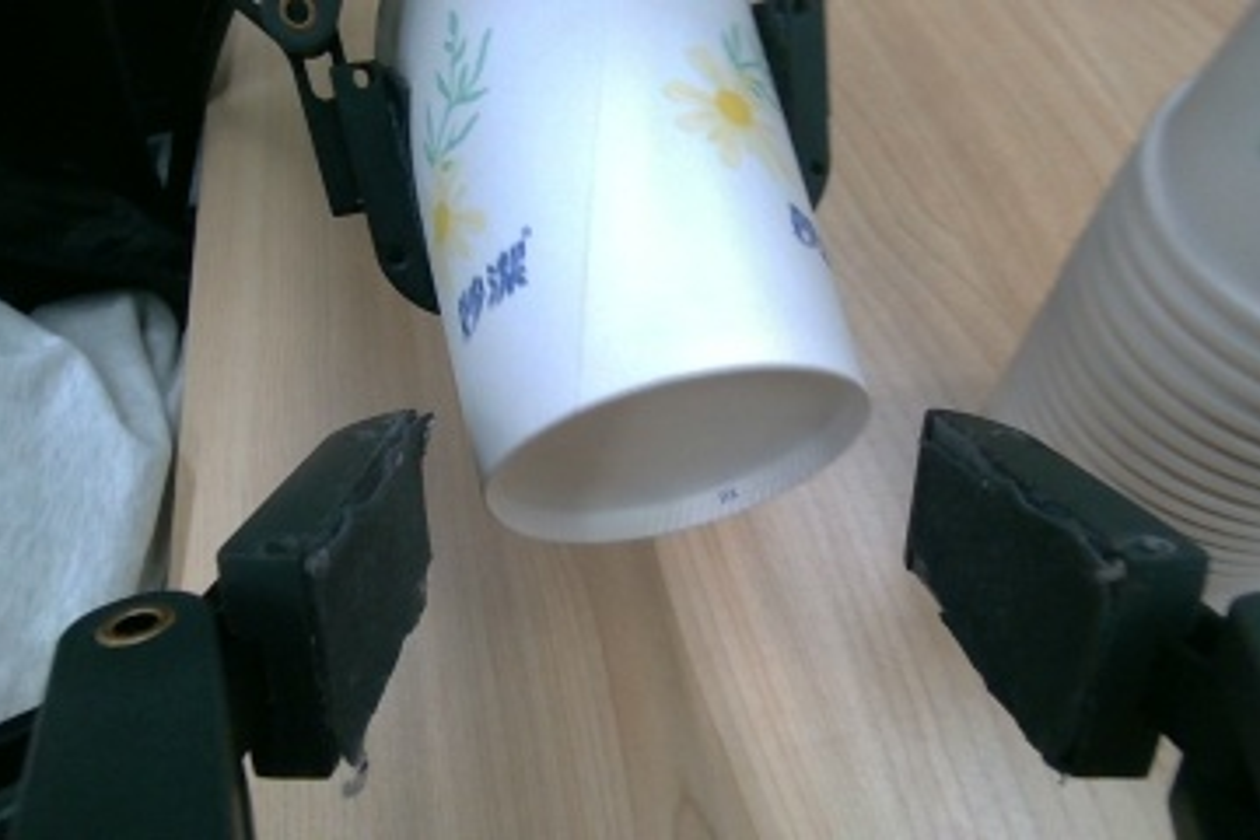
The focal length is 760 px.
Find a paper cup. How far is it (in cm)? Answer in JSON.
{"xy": [652, 355], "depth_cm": 9.0}
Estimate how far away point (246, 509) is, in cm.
23.0
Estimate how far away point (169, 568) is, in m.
0.23
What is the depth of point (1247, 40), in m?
0.10
